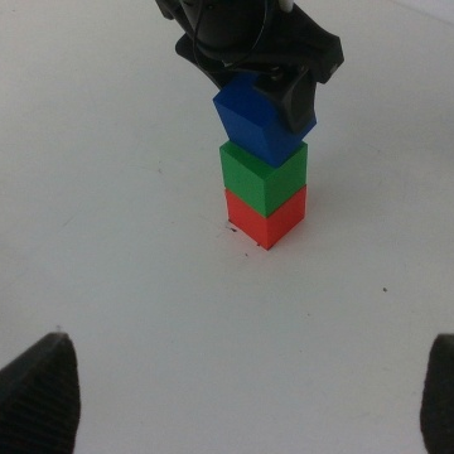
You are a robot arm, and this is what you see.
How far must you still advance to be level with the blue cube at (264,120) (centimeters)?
Approximately 28.2 centimetres.
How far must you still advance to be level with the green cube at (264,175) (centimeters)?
Approximately 31.1 centimetres.
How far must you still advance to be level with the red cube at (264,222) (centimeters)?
Approximately 34.4 centimetres.
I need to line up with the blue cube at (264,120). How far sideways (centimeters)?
Right 2.3 centimetres.
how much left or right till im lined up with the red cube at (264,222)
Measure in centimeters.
Right 3.0 centimetres.
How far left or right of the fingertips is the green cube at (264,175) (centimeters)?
Right 2.6 centimetres.
